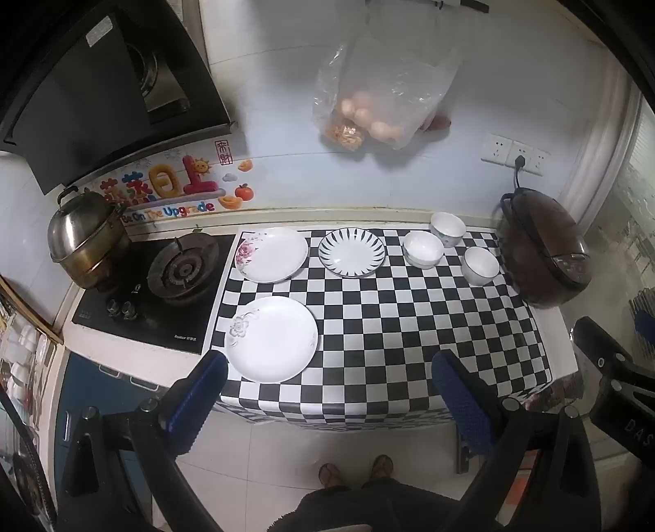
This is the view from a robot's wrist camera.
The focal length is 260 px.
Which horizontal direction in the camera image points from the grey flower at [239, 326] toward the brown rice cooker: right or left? right
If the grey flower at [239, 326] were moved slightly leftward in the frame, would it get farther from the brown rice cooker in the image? yes
